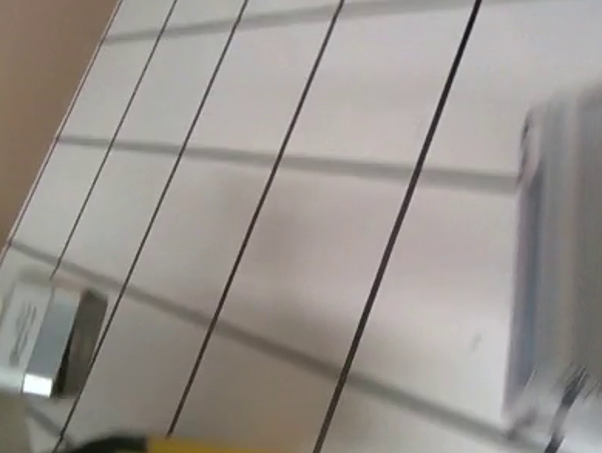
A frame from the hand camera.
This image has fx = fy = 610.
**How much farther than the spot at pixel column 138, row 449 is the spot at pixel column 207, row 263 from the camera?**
About 11.0 centimetres.

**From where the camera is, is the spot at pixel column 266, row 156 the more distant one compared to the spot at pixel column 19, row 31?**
No.

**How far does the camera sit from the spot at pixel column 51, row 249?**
About 50.6 centimetres.

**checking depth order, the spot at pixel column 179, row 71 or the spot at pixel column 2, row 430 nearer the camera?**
The spot at pixel column 2, row 430.

